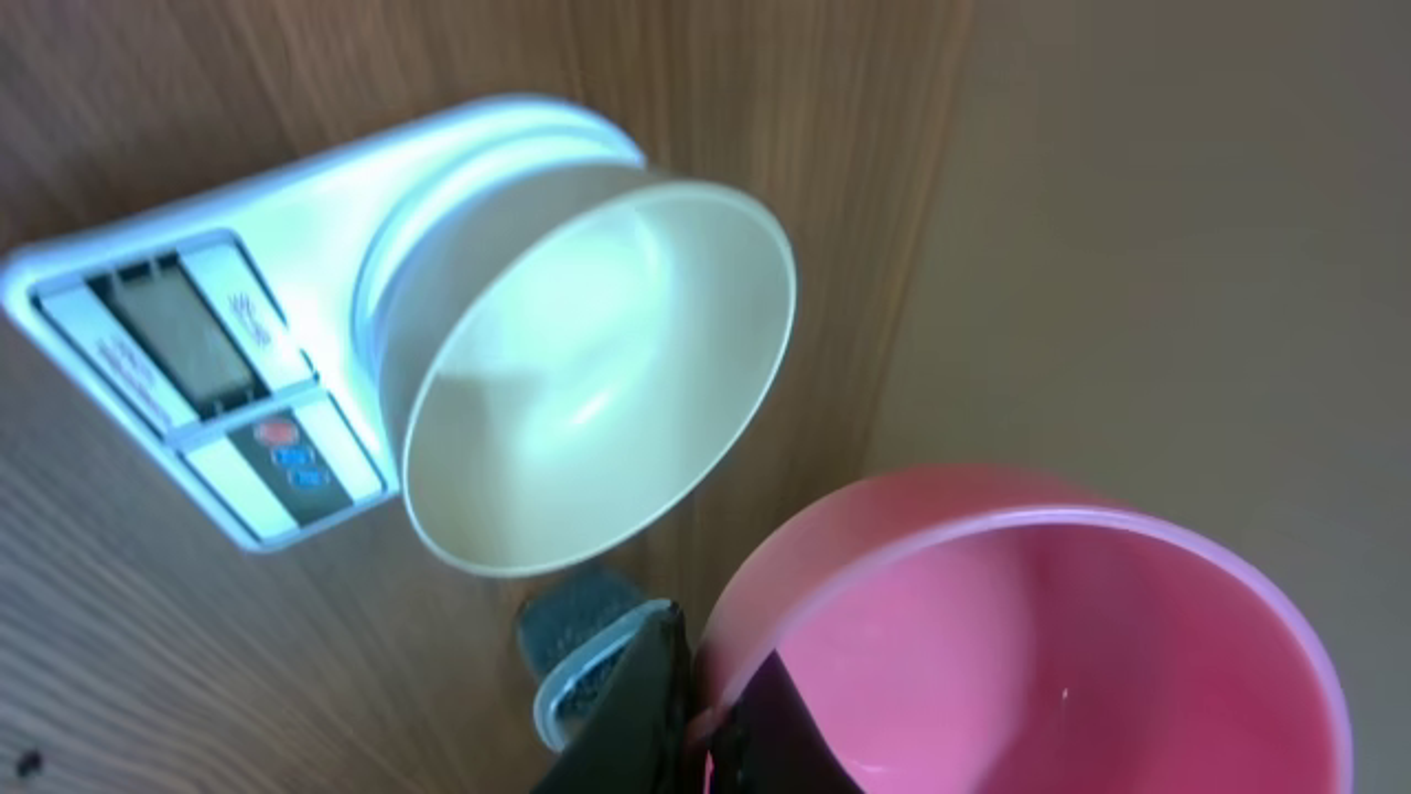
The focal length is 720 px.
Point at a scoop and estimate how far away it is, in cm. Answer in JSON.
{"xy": [1037, 640], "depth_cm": 10.7}
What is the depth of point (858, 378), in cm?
62.9
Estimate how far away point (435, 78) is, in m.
0.253
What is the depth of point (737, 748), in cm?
6.2
